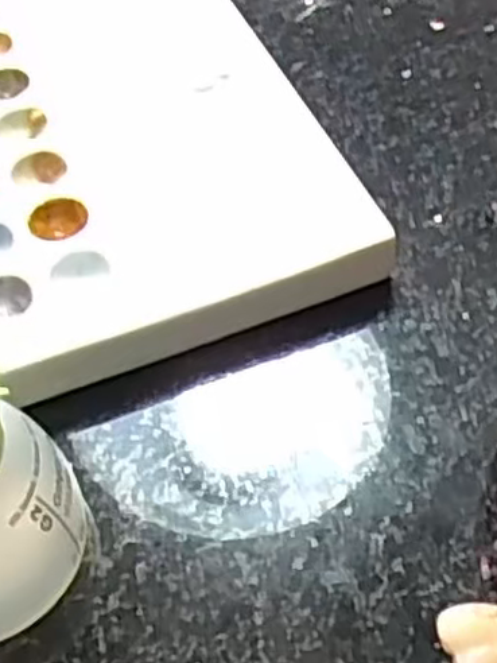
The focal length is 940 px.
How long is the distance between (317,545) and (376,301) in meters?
0.05

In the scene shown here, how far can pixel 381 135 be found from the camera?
18.9 centimetres

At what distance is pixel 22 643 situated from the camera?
12.9 cm

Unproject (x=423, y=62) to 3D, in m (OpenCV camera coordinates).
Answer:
(0.037, -0.057, 0.200)

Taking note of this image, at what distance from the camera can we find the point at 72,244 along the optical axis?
0.526 ft

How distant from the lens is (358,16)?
0.21m

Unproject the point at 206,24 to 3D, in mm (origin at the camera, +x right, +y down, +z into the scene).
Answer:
(-8, -61, 191)

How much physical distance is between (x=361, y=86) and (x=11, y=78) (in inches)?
2.83

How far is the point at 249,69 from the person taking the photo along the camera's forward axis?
18.4 centimetres

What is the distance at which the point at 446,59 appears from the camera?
20.0cm

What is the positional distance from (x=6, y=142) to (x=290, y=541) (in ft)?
0.31

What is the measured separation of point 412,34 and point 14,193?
0.310ft

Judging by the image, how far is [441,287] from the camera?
0.16m

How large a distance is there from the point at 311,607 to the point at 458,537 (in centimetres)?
2.4

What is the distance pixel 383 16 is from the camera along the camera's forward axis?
21.1cm

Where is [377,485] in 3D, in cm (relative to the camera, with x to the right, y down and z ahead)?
(2.0, 2.3, 14.1)

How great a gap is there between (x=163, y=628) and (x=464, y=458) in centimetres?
5.2

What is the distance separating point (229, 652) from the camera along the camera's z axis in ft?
0.41
